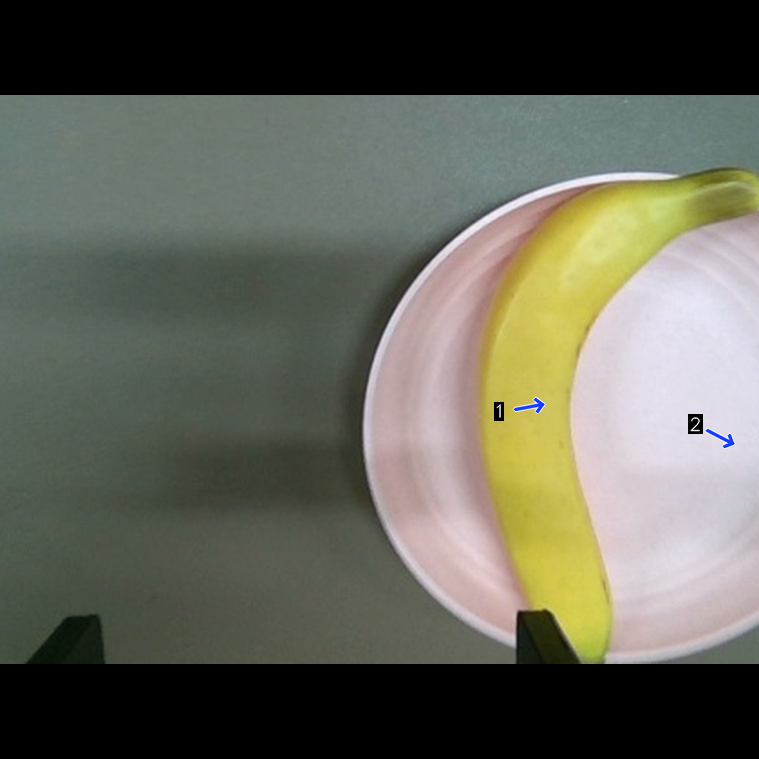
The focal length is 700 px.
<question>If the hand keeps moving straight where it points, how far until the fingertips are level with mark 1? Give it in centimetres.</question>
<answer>approx. 9.3 centimeters</answer>
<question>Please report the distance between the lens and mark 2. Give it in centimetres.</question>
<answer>approx. 28.0 centimeters</answer>
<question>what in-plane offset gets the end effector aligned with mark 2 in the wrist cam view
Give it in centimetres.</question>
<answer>right 16.3 centimeters, then up 1.7 centimeters</answer>
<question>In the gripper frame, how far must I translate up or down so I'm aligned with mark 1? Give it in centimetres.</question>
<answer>up 3.7 centimeters</answer>
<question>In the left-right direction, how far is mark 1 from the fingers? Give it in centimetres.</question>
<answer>right 7.9 centimeters</answer>
